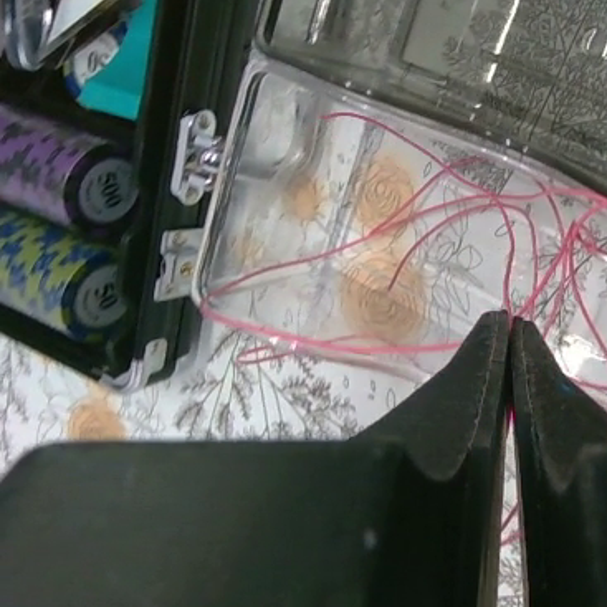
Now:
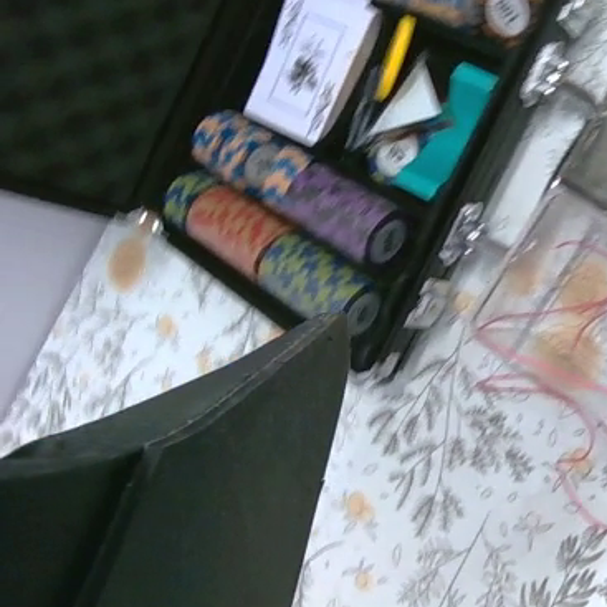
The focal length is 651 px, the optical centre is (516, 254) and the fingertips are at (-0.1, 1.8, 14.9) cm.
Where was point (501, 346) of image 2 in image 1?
[302, 292]
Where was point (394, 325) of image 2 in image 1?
[140, 303]
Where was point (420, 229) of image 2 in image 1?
[134, 163]
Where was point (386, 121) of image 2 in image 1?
[64, 17]
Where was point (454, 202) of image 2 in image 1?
[167, 116]
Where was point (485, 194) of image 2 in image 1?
[219, 94]
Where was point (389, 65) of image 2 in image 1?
out of view
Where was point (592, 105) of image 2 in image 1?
out of view
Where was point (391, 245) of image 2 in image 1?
[119, 195]
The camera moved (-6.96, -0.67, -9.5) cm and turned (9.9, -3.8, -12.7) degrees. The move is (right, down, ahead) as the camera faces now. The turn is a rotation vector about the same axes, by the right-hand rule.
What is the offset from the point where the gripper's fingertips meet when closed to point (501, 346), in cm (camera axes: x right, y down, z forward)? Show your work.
In image 1: (302, 292)
Lens distortion: small
Without the rotation = (302, 292) rotated by (-9.9, 3.8, 12.7) degrees = (330, 360)
Shift in x = 330 - 501 = -171 px
Pixels from centre = 330 - 516 = -186 px
Depth = (focal length * move right - pixels from centre * move ahead) / shift = (651 * (-6.96) - (-186) * (-9.5)) / (-171) = (-4530.96 - 1767) / (-171) = -6297.96 / (-171) = 36.8 cm
Right of the camera = (x - centre x) * depth / focal length = (501 - 516) * 36.8 / 651 = -0.8 cm
Down from the camera = (y - centre y) * depth / focal length = (346 - 254) * 36.8 / 651 = 5.2 cm
From the fingertips = (right, down, depth) - fingertips = (-0.8, 5.2, 36.8) - (-0.1, 1.8, 14.9) = (-0.7, 3.4, 21.9) cm
Between the fingers? no
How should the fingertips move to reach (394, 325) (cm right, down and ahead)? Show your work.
In image 1: (140, 303)
Lens distortion: small
Without the rotation = (140, 303) rotated by (-9.9, 3.8, 12.7) degrees = (176, 335)
Shift in x = 176 - 394 = -218 px
Pixels from centre = 176 - 516 = -340 px
Depth = (focal length * move right - pixels from centre * move ahead) / shift = (651 * (-6.96) - (-340) * (-9.5)) / (-218) = (-4530.96 - 3230) / (-218) = -7760.96 / (-218) = 35.6 cm
Right of the camera = (x - centre x) * depth / focal length = (394 - 516) * 35.6 / 651 = -6.7 cm
Down from the camera = (y - centre y) * depth / focal length = (325 - 254) * 35.6 / 651 = 3.9 cm
From the fingertips = (right, down, depth) - fingertips = (-6.7, 3.9, 35.6) - (-0.1, 1.8, 14.9) = (-6.6, 2.1, 20.7) cm
Between the fingers? no
